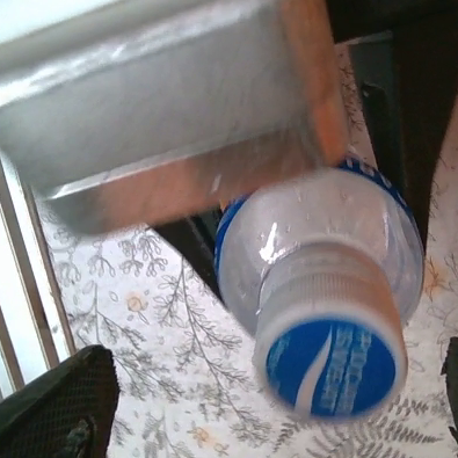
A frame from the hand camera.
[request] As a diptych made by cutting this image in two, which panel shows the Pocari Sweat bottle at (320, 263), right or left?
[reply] Right
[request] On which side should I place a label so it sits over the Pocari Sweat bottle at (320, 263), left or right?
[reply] Right
